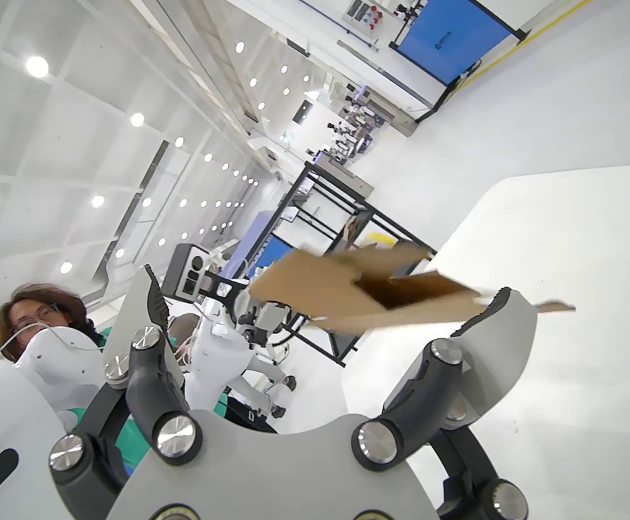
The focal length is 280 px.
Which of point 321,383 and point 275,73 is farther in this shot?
point 275,73

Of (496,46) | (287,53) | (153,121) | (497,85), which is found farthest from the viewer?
(287,53)

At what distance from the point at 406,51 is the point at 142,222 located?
16.372 feet

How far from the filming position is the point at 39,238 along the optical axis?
3.21m

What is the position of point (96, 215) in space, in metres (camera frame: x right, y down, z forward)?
(-3.436, -0.655, 3.904)

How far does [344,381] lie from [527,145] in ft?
6.19

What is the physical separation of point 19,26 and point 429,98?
14.920 ft

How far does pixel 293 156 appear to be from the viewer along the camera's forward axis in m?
5.69

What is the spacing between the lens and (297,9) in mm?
3374

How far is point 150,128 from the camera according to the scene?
13.443 ft

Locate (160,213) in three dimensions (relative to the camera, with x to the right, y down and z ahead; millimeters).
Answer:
(-3069, -845, 5055)

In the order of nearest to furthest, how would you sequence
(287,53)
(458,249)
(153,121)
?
1. (458,249)
2. (153,121)
3. (287,53)

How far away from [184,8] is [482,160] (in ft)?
15.21

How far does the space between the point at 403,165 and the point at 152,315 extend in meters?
4.23

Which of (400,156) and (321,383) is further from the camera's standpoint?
(400,156)

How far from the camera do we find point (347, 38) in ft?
11.60

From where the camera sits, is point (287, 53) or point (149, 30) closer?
point (149, 30)

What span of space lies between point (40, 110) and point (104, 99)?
2.686 ft

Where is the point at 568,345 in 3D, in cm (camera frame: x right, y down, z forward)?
(28.1, 9.6, 31.9)

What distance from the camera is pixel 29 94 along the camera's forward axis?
2.42 metres

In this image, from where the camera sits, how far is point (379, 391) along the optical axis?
549 mm

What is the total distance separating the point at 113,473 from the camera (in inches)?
2.42

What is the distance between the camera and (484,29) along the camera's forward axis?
107.70 inches
